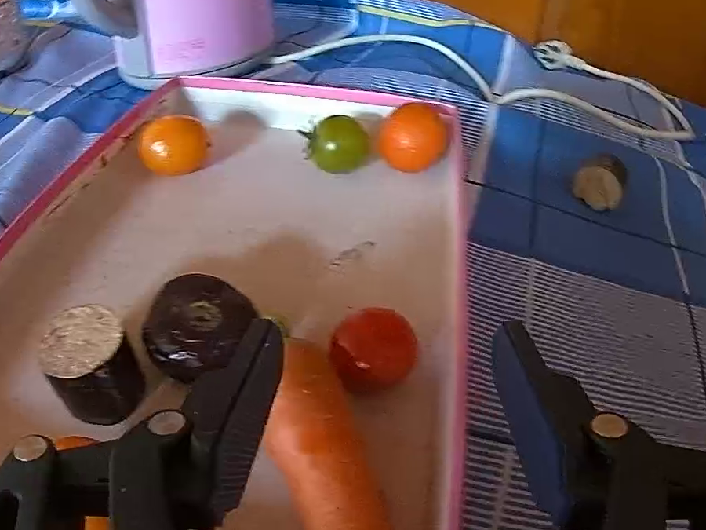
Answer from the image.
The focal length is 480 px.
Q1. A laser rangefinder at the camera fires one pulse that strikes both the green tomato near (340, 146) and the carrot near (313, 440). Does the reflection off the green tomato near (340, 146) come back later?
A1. Yes

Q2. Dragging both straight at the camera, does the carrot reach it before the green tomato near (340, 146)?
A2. Yes

